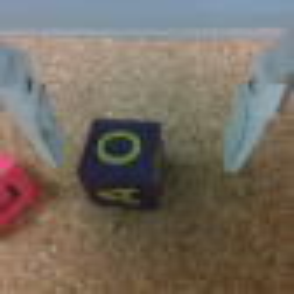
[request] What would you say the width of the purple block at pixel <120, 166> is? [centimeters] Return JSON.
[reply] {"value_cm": 3.8}
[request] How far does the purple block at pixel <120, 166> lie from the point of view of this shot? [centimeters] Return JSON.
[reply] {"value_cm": 17.1}
